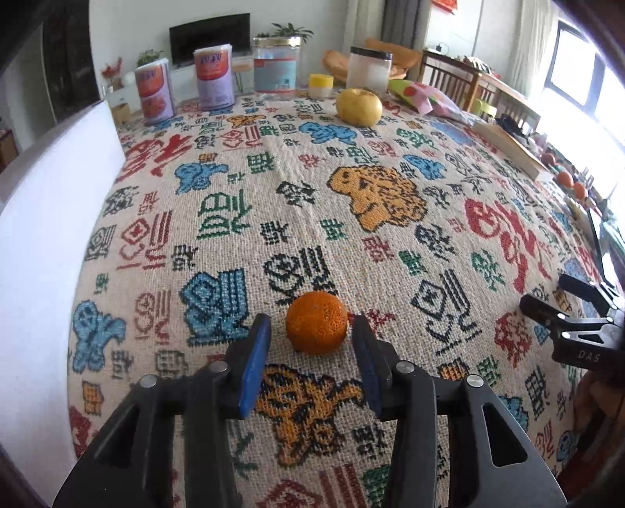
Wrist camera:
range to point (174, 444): 0.082 m
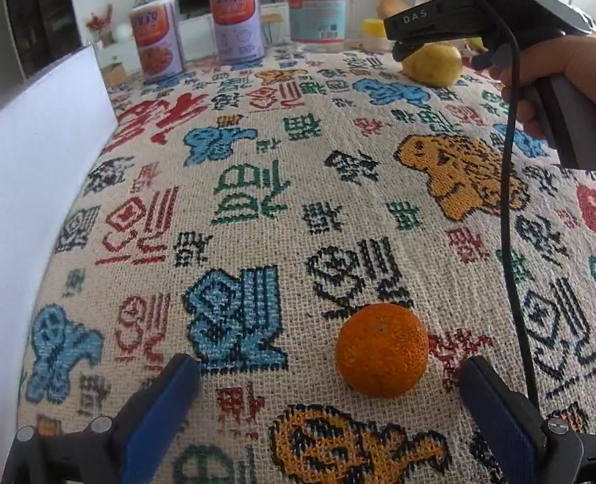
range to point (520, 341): 0.101 m
